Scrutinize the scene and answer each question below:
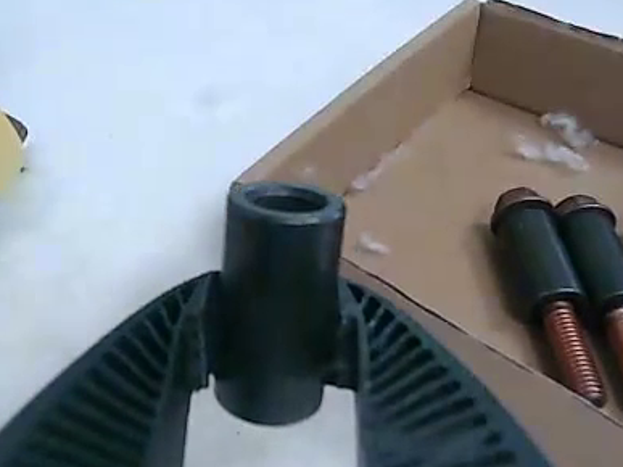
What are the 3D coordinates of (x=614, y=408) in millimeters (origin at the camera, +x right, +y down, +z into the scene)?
(82, 47, 202)

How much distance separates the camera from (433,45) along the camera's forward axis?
26.5 centimetres

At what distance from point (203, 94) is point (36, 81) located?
2.94 inches

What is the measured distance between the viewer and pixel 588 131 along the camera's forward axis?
0.931 feet

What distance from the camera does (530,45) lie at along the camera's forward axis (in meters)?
0.282

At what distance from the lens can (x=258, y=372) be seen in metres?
0.123

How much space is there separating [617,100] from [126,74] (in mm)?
205

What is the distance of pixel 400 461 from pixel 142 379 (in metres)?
0.038

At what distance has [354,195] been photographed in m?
0.259

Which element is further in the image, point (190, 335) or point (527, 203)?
point (527, 203)

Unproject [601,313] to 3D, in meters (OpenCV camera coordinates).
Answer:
(0.083, 0.023, 0.211)

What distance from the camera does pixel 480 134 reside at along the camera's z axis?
0.287 meters

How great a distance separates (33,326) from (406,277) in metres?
0.115

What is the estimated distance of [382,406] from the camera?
0.323ft

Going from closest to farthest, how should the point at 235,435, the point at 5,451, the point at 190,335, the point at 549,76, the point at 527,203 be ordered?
the point at 5,451 → the point at 190,335 → the point at 235,435 → the point at 527,203 → the point at 549,76

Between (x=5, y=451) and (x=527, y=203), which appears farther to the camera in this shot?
(x=527, y=203)

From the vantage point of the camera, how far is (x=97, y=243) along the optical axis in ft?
0.800

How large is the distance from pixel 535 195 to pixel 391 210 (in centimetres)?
4.8

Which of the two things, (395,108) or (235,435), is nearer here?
(235,435)

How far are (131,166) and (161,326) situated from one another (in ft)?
0.557

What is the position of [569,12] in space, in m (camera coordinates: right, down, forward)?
(0.135, -0.116, 0.376)

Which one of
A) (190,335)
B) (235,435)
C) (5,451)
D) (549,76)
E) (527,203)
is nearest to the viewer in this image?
(5,451)

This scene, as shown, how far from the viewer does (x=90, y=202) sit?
259 mm
